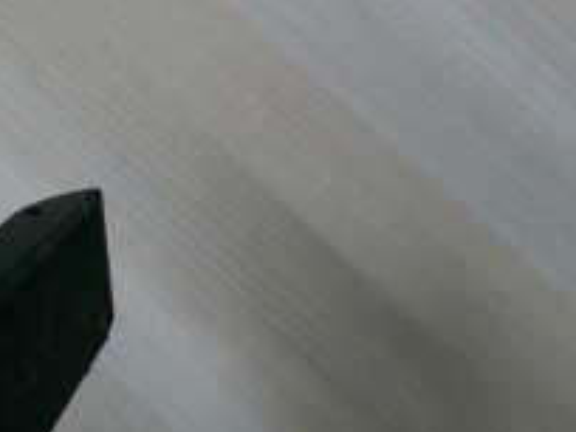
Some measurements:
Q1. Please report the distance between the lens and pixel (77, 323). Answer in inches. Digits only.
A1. 3.3

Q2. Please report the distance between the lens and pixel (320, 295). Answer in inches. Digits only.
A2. 5.5

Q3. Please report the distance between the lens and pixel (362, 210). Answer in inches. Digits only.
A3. 5.5

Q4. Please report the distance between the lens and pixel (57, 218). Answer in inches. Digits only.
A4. 3.2

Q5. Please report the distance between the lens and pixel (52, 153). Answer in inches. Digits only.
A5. 5.7

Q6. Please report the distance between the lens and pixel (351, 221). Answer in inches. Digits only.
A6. 5.5

